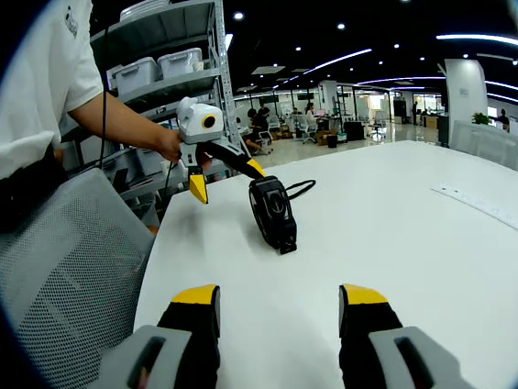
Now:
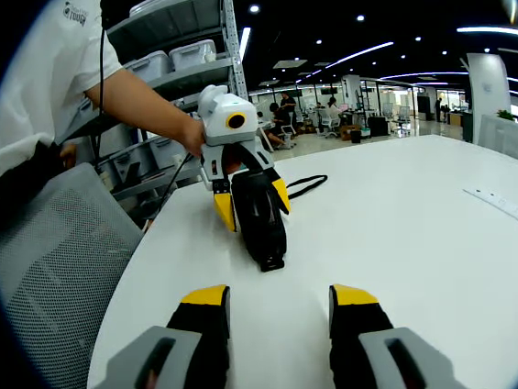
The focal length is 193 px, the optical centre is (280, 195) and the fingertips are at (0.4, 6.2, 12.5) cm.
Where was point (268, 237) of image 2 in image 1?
[283, 228]
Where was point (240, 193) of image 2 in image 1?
[259, 194]
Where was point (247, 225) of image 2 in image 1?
[268, 221]
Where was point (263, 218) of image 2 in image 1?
[281, 214]
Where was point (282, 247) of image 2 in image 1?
[294, 236]
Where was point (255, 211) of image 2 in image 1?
[277, 208]
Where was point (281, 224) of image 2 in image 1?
[292, 217]
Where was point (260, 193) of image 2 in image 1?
[278, 194]
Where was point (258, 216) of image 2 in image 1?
[278, 212]
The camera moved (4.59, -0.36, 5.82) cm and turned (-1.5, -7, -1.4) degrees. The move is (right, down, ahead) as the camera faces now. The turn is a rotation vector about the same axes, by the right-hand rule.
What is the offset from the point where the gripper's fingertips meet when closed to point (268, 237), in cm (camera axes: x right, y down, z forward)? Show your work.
In image 1: (283, 228)
Lens distortion: small
With the camera's turn undone = (283, 228) rotated by (1.5, 7, 1.4) degrees = (306, 223)
Disparity in x = 306 - 268 = 38 px
Pixels from centre = 306 - 280 = 26 px
Depth = (focal length * move right - pixels from centre * move ahead) / disparity = (193 * 4.59 - 26 * 5.82) / 38 = (885.87 - 151.32) / 38 = 734.55 / 38 = 19.3 cm
Right of the camera = (x - centre x) * depth / focal length = (268 - 280) * 19.3 / 193 = -1.2 cm
Down from the camera = (y - centre y) * depth / focal length = (237 - 195) * 19.3 / 193 = 4.2 cm
From the fingertips = (right, down, depth) - fingertips = (-1.2, 4.2, 19.3) - (0.4, 6.2, 12.5) = (-1.6, -2.0, 6.8) cm
Between the fingers? no
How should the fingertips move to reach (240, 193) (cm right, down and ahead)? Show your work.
In image 1: (259, 194)
Lens distortion: small
With the camera's turn undone = (259, 194) rotated by (1.5, 7, 1.4) degrees = (283, 189)
Disparity in x = 283 - 240 = 43 px
Pixels from centre = 283 - 280 = 3 px
Depth = (focal length * move right - pixels from centre * move ahead) / disparity = (193 * 4.59 - 3 * 5.82) / 43 = (885.87 - 17.46) / 43 = 868.41 / 43 = 20.2 cm
Right of the camera = (x - centre x) * depth / focal length = (240 - 280) * 20.2 / 193 = -4.2 cm
Down from the camera = (y - centre y) * depth / focal length = (193 - 195) * 20.2 / 193 = -0.2 cm
From the fingertips = (right, down, depth) - fingertips = (-4.2, -0.2, 20.2) - (0.4, 6.2, 12.5) = (-4.6, -6.4, 7.7) cm
Between the fingers? no
